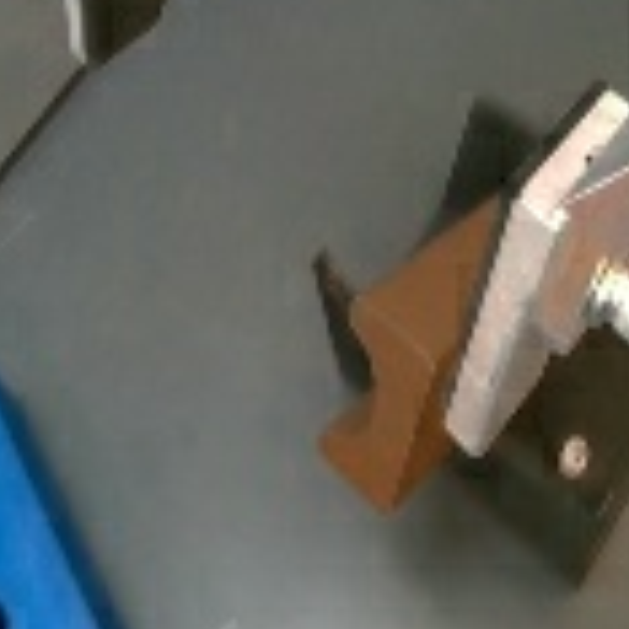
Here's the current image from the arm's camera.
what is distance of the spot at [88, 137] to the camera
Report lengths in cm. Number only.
45.8
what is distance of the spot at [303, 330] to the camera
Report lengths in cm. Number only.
39.5
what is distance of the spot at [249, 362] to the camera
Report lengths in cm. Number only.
39.3
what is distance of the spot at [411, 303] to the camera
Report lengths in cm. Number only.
24.9
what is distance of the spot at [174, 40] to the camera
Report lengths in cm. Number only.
47.2
